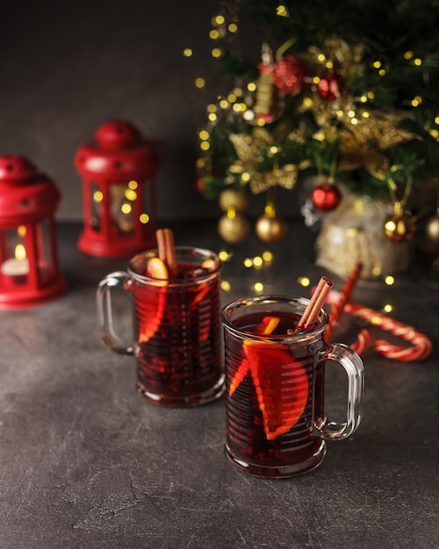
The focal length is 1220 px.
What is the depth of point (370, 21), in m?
1.09
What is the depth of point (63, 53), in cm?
135.7
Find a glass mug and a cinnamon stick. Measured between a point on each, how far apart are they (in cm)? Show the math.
Glass mug: pixel (281, 387), depth ≈ 82.7 cm
Cinnamon stick: pixel (314, 304), depth ≈ 83.7 cm
Difference in the image plane ≈ 6.1 cm
Depth difference = 83.7 - 82.7 = 1.0 cm
Straight-line distance = √(difference in the image plane² + depth difference²) = √(6.1² + 1.0²) = 6.2 cm
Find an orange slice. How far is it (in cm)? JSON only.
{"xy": [274, 381], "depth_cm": 82.6}
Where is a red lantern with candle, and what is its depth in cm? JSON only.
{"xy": [117, 191], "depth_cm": 130.5}
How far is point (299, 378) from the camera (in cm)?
82.8
